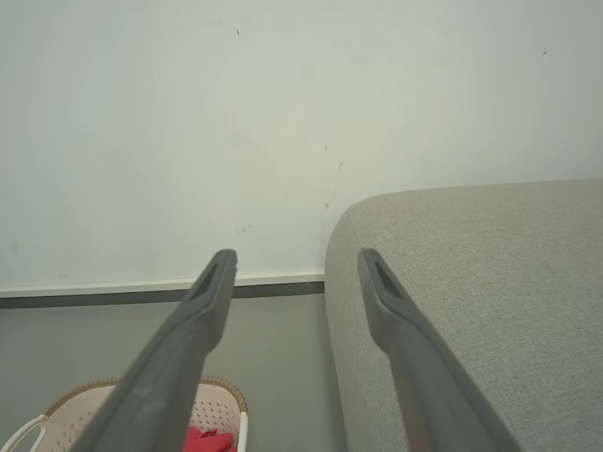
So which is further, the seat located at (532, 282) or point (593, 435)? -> The seat located at (532, 282) is the more distant one.
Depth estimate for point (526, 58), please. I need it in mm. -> I'd estimate 548mm.
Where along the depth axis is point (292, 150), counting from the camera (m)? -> Roughly 0.622m from the viewpoint.
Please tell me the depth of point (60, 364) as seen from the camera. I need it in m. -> The depth is 0.630m.
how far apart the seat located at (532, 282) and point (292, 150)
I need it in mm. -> That's roughly 466mm.
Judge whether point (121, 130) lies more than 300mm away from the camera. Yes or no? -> Yes.
